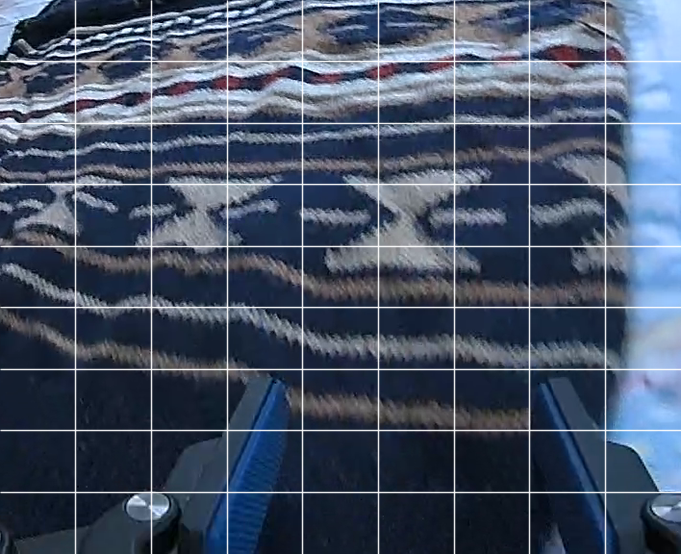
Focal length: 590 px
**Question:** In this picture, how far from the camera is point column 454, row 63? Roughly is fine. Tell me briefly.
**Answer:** 231 mm from the camera.

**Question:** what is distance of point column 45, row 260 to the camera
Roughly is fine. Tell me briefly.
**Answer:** Maybe 201 mm.

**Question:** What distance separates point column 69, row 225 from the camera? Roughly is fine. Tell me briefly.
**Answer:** The depth is 212 mm.

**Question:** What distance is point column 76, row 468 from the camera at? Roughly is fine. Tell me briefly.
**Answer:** Point column 76, row 468 sits about 143 mm away.

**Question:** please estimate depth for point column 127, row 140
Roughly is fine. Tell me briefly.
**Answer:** About 255 mm.

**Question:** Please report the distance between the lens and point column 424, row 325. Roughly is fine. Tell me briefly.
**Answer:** I'd say 149 mm.

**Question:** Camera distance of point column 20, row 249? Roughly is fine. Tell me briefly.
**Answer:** Somewhere near 209 mm.

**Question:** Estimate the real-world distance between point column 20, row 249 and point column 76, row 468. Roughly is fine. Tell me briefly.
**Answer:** Just about 105 mm.

